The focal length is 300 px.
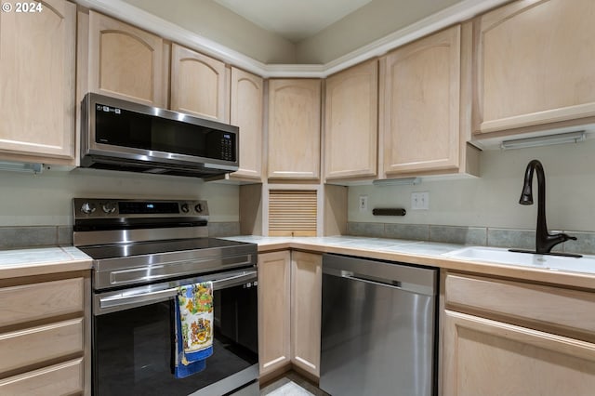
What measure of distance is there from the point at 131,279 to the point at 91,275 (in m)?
0.15

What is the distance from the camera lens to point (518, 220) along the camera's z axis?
1.63 m

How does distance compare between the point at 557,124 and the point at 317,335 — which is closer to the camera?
the point at 557,124

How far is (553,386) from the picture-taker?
3.40 ft

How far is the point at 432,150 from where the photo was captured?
1679mm

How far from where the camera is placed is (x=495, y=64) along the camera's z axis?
1469 mm

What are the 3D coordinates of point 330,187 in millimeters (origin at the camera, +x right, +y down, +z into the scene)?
(253, -82, 2297)

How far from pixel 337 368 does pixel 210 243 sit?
102cm

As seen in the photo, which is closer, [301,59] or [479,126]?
[479,126]

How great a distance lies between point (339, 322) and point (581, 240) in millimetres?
1250

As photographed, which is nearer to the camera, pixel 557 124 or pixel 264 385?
pixel 557 124

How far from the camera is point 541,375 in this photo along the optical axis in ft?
3.47

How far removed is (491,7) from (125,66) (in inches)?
73.8

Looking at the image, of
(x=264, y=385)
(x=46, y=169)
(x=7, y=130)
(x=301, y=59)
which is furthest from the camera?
(x=301, y=59)

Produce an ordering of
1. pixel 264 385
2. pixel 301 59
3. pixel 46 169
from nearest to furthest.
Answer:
pixel 46 169 → pixel 264 385 → pixel 301 59

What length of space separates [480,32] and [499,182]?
80 centimetres

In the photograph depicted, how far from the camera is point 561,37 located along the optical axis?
1290 mm

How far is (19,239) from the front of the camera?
1.51m

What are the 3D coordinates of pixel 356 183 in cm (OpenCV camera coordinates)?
(45, -11, 230)

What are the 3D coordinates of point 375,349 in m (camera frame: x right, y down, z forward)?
(0.38, 0.75, 1.49)

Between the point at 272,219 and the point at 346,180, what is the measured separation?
0.62m

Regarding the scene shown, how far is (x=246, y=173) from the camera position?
2.11 metres

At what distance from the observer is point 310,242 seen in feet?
6.30
